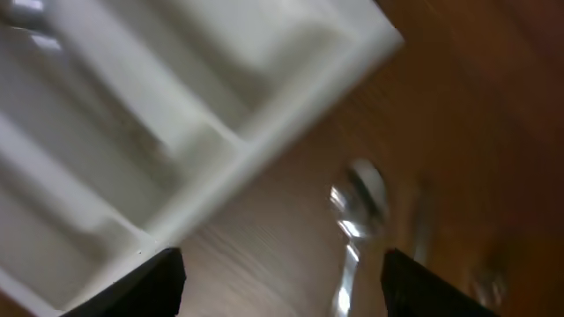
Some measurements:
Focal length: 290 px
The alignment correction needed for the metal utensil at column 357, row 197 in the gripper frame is 6.8 centimeters to the right and 6.7 centimeters down.
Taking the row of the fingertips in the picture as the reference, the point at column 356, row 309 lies below it.
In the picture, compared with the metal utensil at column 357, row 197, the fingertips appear lower.
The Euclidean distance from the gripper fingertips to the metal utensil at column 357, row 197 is 17.3 centimeters.
